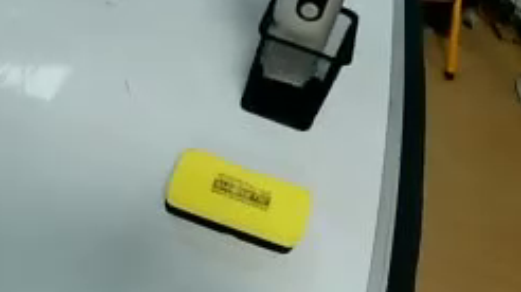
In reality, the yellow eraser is 53 millimetres wide.
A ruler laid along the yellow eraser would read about 109 millimetres.
